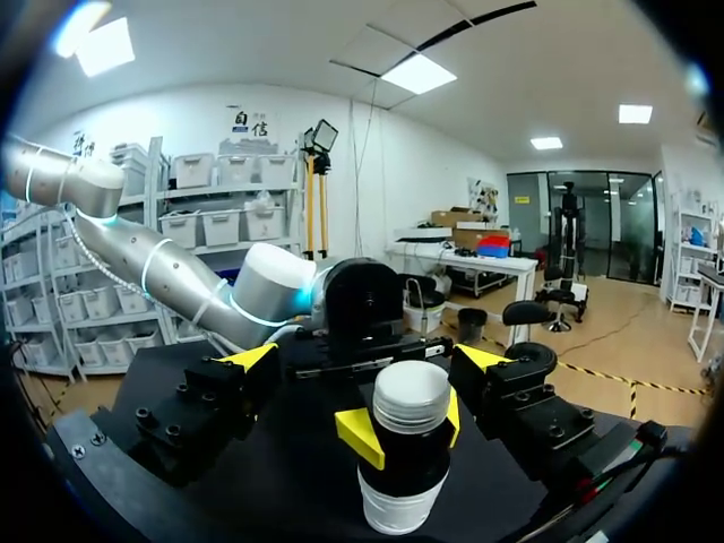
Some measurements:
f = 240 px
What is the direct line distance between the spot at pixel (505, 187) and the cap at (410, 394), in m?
5.649
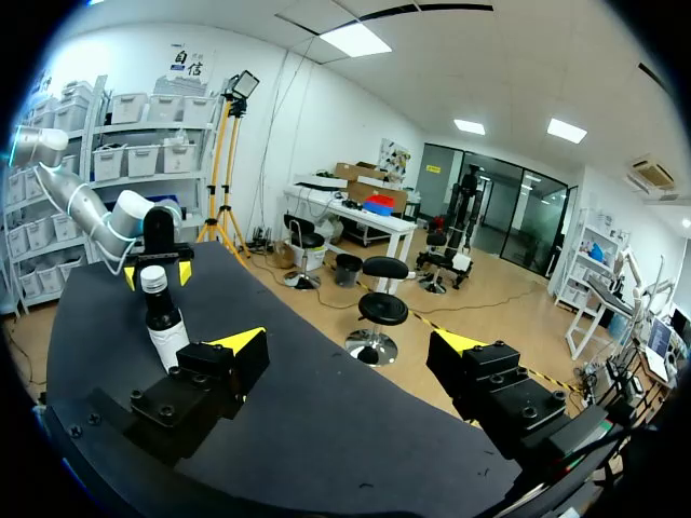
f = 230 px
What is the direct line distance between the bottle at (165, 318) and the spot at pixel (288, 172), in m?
2.727
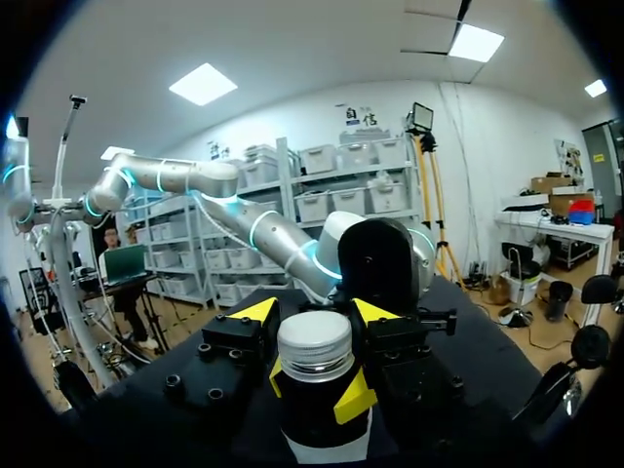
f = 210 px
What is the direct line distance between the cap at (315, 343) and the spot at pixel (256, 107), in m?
2.941
